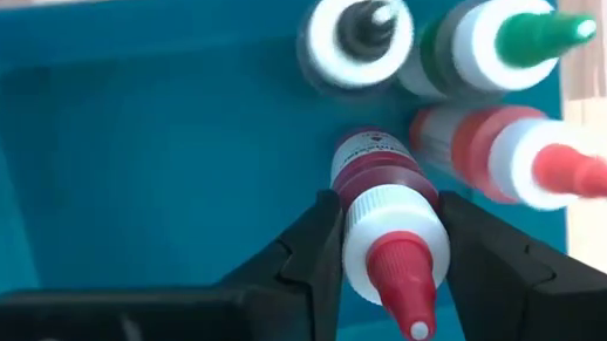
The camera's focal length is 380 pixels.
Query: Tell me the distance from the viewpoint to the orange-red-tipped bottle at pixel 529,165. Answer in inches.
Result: Somewhere near 4.4 in.
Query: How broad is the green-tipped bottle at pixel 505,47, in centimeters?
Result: Roughly 1.1 cm.
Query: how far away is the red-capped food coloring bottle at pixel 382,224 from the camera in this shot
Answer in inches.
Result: It's 3.5 in away.
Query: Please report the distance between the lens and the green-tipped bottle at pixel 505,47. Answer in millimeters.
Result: Looks like 102 mm.
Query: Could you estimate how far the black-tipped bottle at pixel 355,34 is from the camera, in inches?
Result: About 3.8 in.
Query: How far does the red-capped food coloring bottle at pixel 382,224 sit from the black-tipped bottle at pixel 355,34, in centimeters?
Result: approx 4.7 cm
